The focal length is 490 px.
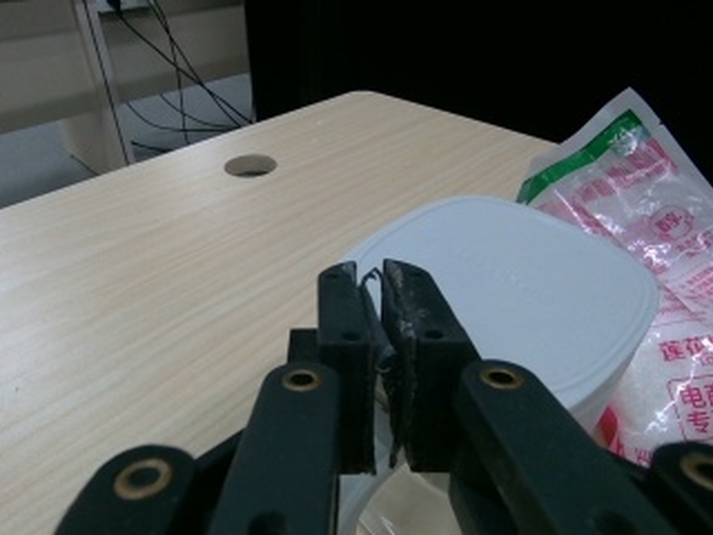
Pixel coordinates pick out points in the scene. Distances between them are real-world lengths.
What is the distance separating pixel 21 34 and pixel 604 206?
4.998ft

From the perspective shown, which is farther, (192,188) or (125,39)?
(125,39)

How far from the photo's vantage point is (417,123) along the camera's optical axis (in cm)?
55.1

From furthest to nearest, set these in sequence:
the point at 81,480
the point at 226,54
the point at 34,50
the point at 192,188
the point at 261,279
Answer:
the point at 226,54
the point at 34,50
the point at 192,188
the point at 261,279
the point at 81,480

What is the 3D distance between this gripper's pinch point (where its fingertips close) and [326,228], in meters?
0.26

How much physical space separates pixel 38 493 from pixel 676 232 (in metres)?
0.34

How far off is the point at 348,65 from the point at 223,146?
87.5cm

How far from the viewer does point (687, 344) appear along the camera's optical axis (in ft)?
0.66

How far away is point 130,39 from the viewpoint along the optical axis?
142.4cm

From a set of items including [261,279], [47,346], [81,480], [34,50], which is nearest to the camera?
[81,480]

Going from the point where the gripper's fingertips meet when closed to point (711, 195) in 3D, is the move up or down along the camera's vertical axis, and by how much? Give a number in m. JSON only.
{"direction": "up", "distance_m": 0.047}

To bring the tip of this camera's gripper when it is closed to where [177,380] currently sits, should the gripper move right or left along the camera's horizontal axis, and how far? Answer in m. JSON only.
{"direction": "left", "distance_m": 0.097}

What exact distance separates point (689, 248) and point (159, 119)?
177.5cm

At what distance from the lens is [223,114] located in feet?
5.88

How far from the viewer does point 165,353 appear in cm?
26.1

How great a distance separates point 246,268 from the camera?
1.064ft

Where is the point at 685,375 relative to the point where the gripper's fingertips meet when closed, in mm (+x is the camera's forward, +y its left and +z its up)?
(84, -127, -36)

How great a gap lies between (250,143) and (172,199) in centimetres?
12.8

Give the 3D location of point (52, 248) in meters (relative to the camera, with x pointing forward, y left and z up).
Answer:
(0.338, 0.220, 0.014)

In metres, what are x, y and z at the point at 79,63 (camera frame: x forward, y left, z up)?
(1.357, 0.807, 0.593)

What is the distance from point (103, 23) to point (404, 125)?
125.9 centimetres

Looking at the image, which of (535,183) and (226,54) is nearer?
(535,183)

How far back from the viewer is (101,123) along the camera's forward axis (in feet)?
4.84

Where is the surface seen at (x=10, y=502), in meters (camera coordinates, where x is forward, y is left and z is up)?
(0.192, 0.144, -0.098)

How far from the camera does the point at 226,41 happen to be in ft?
5.31

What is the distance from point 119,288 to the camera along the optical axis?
0.996ft
